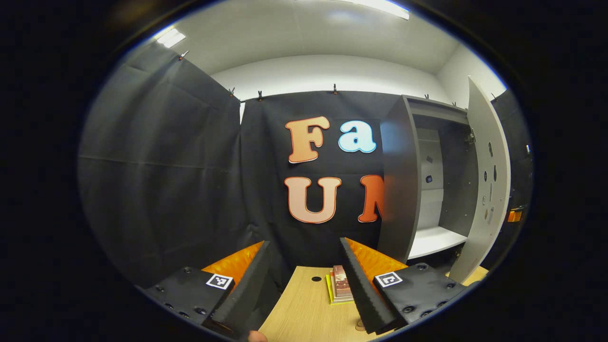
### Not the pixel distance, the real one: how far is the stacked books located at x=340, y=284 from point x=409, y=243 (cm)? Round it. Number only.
38

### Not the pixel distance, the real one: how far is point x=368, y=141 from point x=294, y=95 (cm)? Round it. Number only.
69

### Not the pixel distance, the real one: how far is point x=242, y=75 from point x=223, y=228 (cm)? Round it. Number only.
211

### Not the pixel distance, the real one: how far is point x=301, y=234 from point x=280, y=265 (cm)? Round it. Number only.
41

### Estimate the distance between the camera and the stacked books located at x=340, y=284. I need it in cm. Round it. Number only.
49

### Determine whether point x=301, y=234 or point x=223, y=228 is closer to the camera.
point x=223, y=228

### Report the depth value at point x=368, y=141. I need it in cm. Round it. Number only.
90

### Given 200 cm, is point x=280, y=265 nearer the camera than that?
yes

